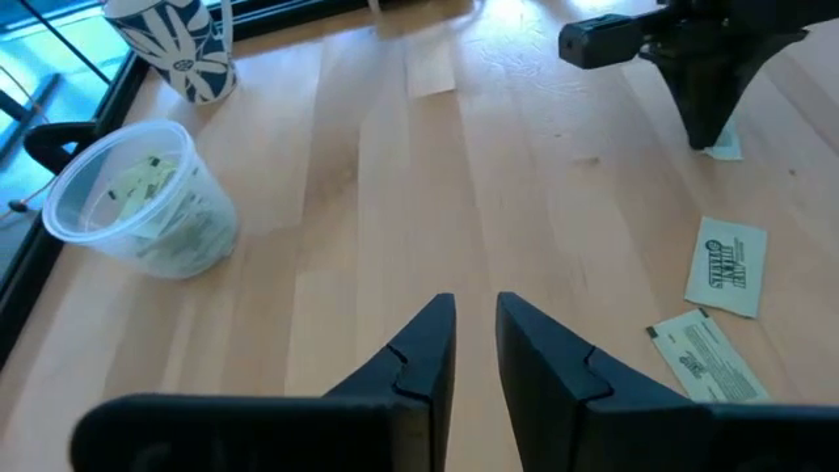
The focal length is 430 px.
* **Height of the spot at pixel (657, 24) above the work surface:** 8 centimetres
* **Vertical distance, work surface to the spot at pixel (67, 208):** 8 centimetres
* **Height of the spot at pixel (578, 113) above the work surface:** 0 centimetres
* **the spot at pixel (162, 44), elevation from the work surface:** 8 centimetres
